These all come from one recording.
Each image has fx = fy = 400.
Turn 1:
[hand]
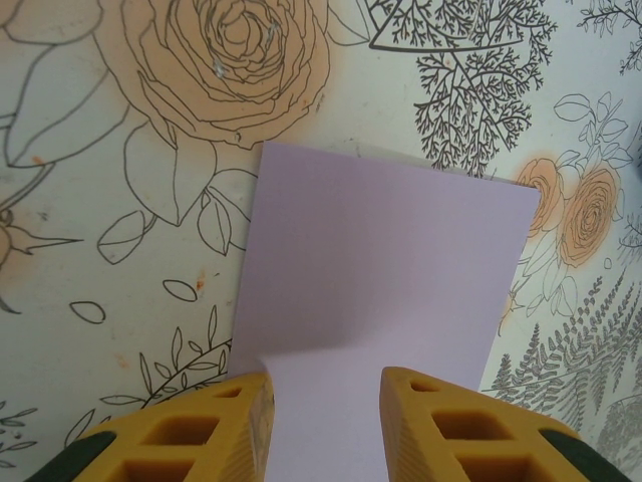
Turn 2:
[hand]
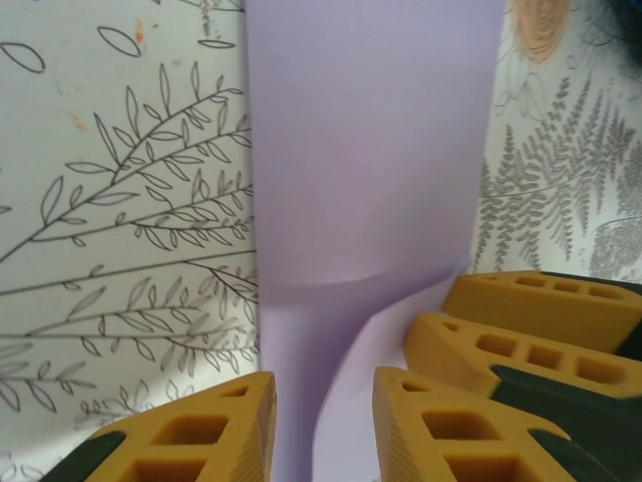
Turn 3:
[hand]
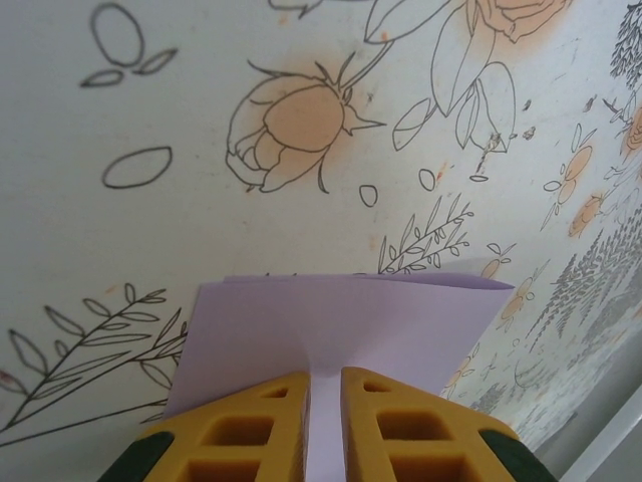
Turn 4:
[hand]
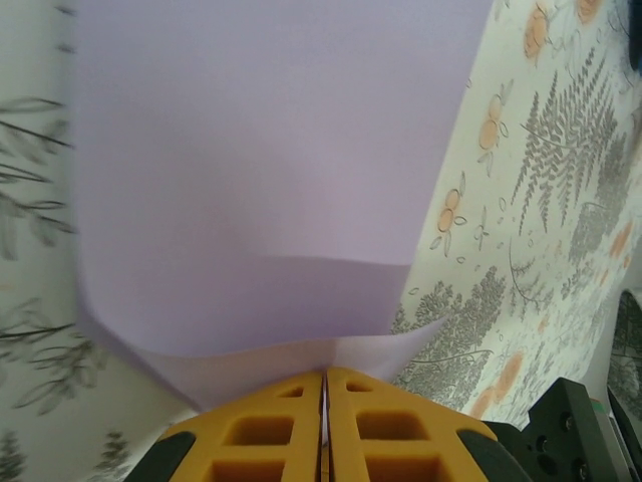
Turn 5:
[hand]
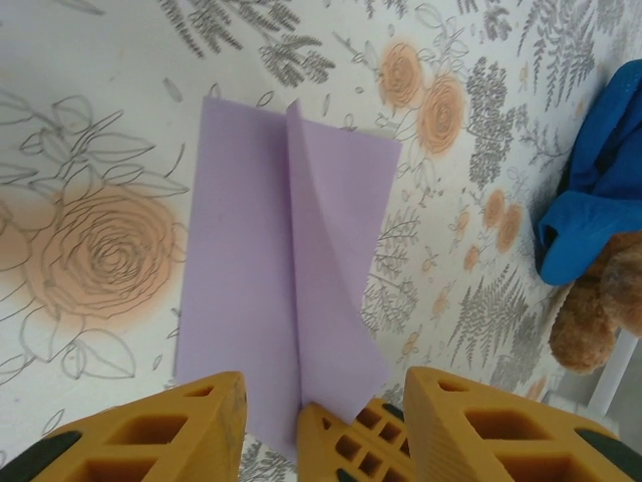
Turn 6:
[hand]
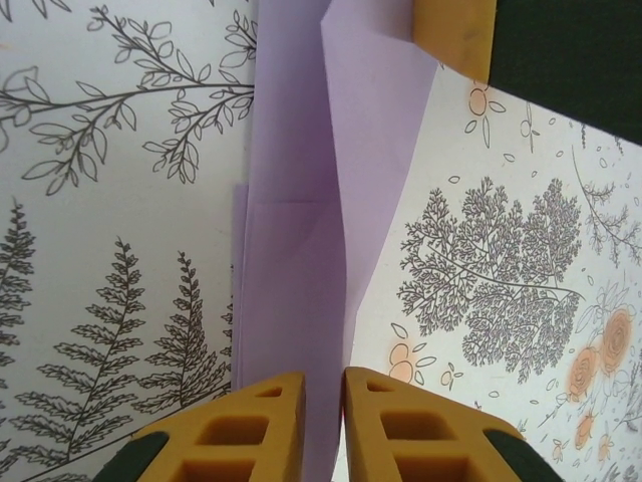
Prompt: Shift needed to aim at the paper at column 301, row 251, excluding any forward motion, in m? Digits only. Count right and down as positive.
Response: (-0.01, -0.03)

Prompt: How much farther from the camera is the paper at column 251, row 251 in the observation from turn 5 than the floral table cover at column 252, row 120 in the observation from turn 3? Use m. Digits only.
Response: 0.10

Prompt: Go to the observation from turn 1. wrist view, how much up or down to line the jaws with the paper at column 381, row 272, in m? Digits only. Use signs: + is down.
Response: -0.02

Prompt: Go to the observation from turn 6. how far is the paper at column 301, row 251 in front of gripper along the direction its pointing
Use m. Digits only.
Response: 0.02

